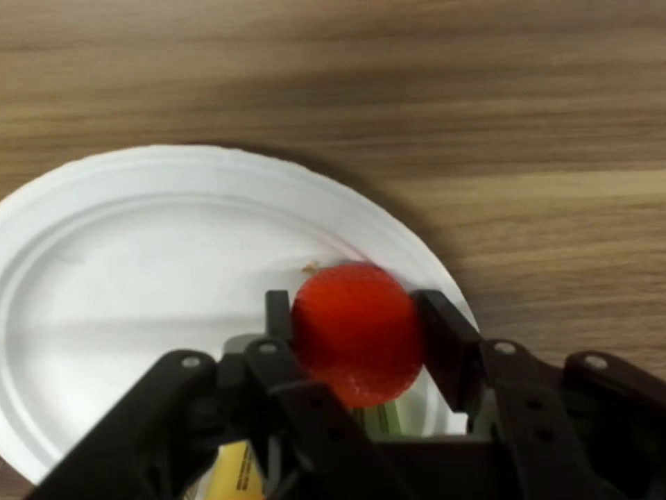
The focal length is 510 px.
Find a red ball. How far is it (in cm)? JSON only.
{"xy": [359, 346], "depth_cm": 15.5}
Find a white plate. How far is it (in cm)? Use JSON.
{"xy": [121, 262], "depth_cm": 19.9}
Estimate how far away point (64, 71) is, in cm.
17.0
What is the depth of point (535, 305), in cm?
18.5
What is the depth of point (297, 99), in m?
0.163
